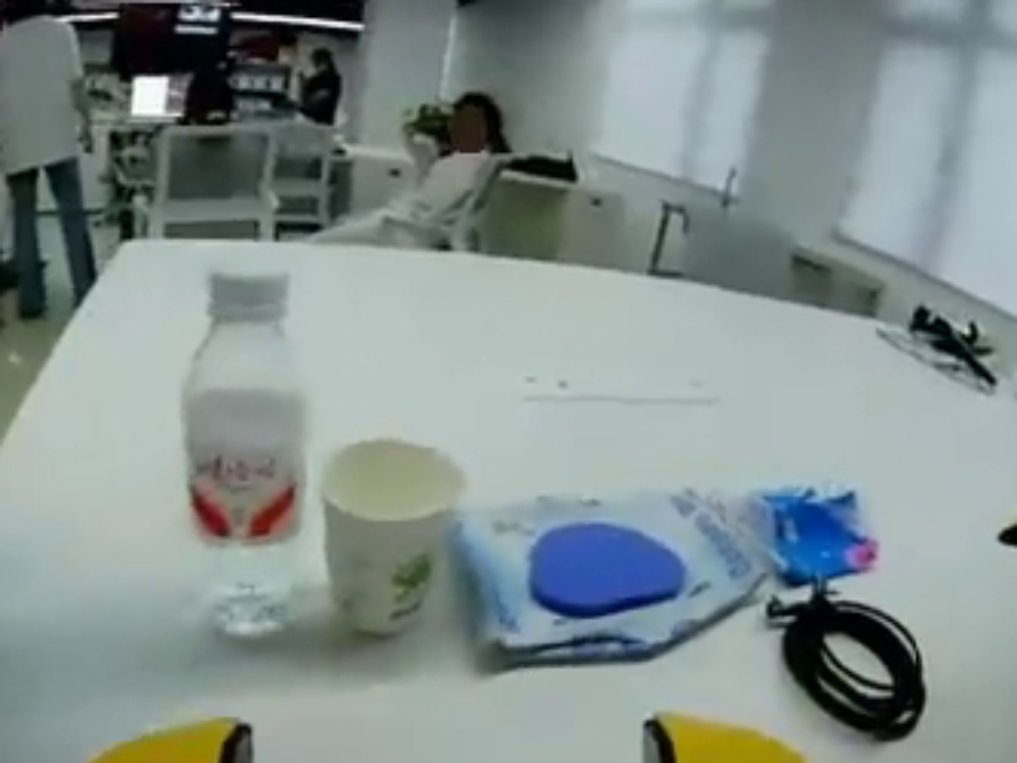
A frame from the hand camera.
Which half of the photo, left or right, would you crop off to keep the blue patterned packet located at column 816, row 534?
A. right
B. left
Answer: B.
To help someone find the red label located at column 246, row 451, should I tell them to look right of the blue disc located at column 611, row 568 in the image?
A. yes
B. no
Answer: B.
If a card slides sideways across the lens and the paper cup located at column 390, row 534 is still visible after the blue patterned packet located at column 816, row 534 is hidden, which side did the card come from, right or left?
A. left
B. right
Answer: B.
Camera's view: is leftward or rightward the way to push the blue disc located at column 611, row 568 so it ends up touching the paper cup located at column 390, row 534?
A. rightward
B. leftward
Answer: B.
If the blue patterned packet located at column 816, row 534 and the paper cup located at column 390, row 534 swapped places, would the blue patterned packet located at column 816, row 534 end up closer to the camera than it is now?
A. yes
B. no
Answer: A.
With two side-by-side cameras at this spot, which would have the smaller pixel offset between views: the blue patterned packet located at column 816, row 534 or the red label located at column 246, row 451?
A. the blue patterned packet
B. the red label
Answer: A.
